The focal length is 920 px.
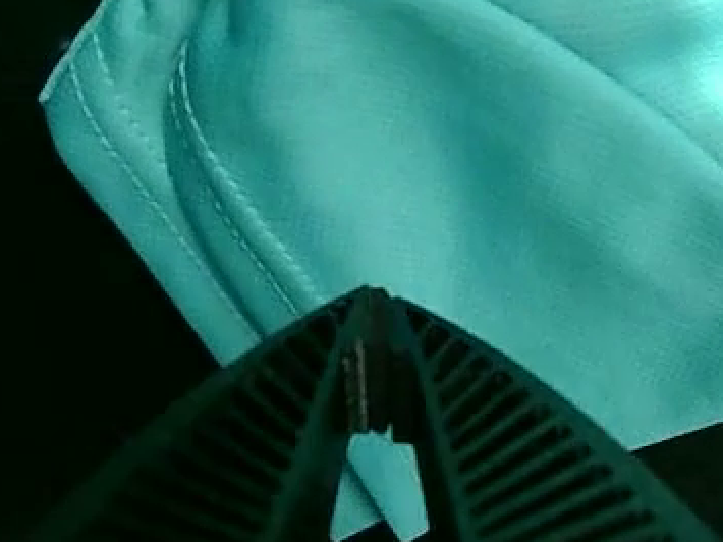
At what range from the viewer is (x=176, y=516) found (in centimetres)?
9.1

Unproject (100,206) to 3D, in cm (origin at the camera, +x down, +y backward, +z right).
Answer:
(-1.2, -17.9, -4.9)

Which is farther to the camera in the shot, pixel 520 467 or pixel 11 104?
pixel 11 104

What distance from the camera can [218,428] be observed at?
104 millimetres

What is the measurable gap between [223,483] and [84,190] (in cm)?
9.8

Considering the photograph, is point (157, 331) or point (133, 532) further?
point (157, 331)

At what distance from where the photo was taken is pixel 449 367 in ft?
0.38

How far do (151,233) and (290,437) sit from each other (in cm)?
8.2

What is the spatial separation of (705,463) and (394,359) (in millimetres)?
105

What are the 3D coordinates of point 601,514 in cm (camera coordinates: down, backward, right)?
(2.3, -9.0, 2.3)

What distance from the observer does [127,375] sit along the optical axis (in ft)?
0.65

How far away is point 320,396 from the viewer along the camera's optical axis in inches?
4.36

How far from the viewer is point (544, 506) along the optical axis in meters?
0.09

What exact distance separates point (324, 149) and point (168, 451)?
73mm

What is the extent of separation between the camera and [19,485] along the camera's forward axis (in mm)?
211

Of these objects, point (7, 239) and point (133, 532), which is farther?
point (7, 239)

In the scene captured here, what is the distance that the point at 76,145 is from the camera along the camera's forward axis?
17.2 centimetres

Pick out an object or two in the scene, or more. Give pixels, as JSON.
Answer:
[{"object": "turquoise shirt", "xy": [447, 147]}]
